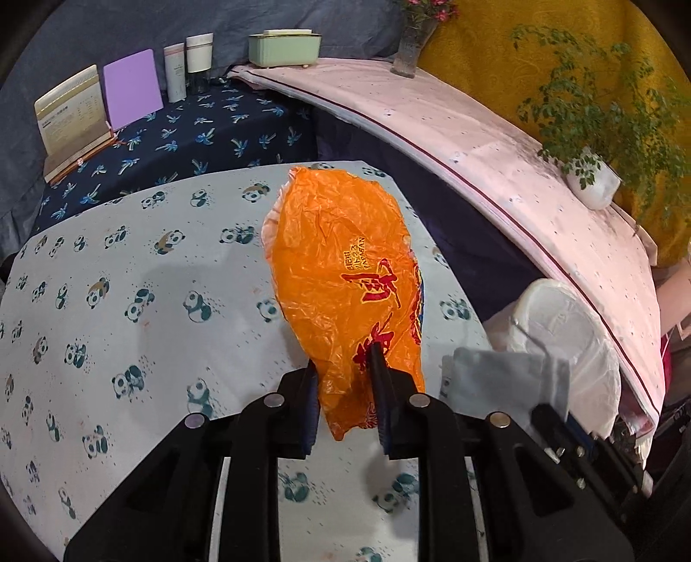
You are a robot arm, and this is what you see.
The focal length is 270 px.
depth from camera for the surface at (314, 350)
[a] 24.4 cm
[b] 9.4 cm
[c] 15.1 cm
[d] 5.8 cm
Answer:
[b]
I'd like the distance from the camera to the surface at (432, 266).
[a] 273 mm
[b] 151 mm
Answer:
[a]
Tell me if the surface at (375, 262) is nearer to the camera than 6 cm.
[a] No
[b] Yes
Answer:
[a]
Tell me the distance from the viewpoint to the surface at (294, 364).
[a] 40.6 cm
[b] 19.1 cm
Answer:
[b]
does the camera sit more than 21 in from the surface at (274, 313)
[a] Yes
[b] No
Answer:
[b]
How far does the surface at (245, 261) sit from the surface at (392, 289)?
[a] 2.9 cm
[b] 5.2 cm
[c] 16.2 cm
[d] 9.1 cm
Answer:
[c]
